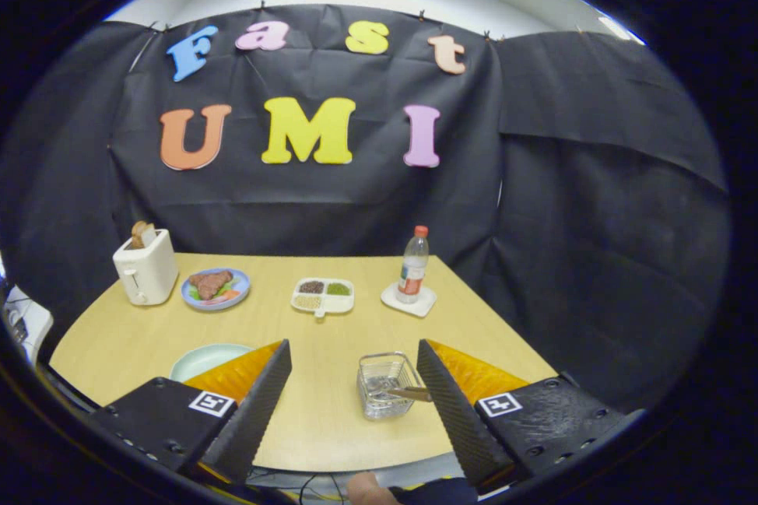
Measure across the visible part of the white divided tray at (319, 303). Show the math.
Real size ≈ 15.9 cm
Edge pixels: (291, 297), (353, 297)
Size in pixels = 353 − 291 = 62 px
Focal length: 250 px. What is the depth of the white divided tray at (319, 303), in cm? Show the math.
Distance = focal length × real size ÷ size in pixels = 250 × 15.9 ÷ 62 = 64.1 cm
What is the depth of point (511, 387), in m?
0.070
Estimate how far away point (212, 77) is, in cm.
66.6
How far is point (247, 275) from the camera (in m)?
0.652
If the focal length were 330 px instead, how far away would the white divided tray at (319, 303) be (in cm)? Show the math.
Distance = focal length × real size ÷ size in pixels = 330 × 15.9 ÷ 62 = 84.6 cm
